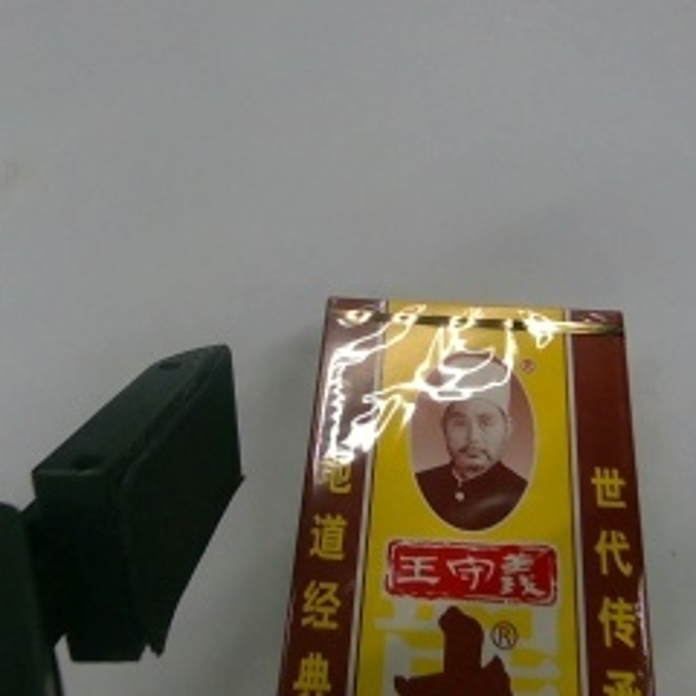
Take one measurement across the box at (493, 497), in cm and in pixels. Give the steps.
Real size ≈ 5.8 cm
Opposite edges: (303, 497), (636, 497)
Size in the image = 636 - 303 = 333 px
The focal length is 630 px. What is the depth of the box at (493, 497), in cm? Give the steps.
Depth = focal length × real size / size in the image = 630 × 5.8 / 333 = 11.0 cm
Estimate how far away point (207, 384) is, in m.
0.086
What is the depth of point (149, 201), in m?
0.164
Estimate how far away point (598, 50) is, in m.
0.187
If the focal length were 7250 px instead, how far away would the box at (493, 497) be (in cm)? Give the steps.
Depth = focal length × real size / size in the image = 7250 × 5.8 / 333 = 126.3 cm
